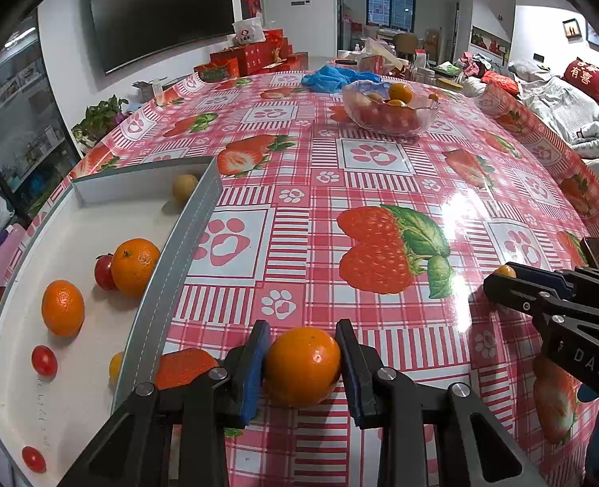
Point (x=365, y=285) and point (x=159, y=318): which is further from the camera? point (x=365, y=285)
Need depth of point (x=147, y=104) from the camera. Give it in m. 0.346 meters
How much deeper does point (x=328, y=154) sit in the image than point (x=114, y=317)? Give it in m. 0.111 meters
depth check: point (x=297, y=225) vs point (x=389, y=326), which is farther point (x=297, y=225)
